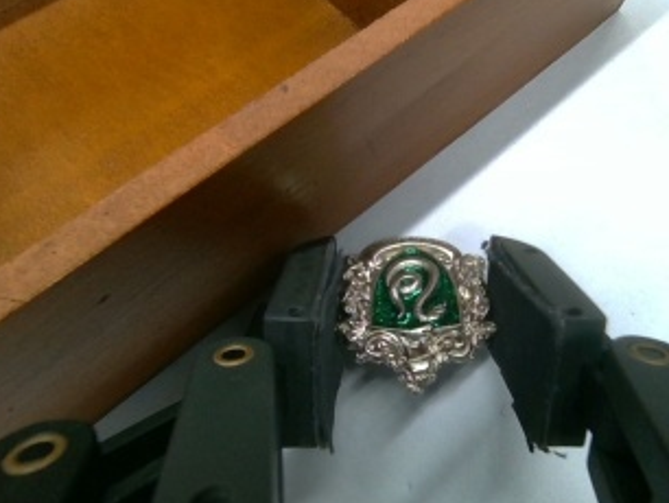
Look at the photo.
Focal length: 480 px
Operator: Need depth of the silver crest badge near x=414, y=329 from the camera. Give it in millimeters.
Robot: 83 mm
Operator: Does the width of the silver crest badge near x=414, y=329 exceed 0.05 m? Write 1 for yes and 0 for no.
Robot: 0
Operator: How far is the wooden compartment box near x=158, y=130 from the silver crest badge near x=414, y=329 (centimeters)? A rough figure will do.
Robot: 9 cm
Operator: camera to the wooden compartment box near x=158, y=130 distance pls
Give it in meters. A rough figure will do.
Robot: 0.13 m
